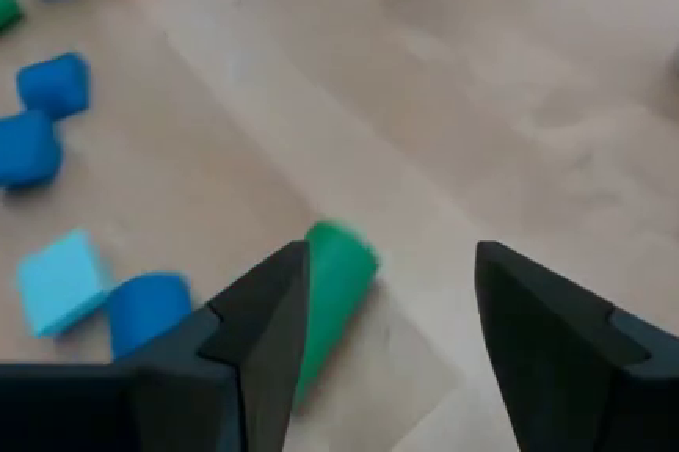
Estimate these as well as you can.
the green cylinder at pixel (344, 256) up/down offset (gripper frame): 3 cm down
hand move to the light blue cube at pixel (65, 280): 12 cm to the left, 5 cm down, 8 cm forward
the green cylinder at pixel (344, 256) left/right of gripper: left
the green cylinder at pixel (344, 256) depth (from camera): 18 cm
